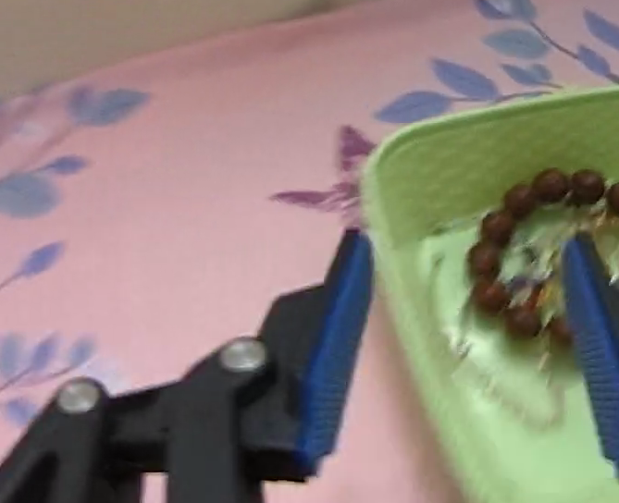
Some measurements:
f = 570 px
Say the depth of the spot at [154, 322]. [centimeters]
24.4
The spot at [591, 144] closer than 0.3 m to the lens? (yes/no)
Yes
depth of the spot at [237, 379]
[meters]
0.082
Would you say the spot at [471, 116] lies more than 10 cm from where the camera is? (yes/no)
Yes
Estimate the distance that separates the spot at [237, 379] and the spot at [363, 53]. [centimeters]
28.4
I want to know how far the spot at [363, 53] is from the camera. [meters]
0.327
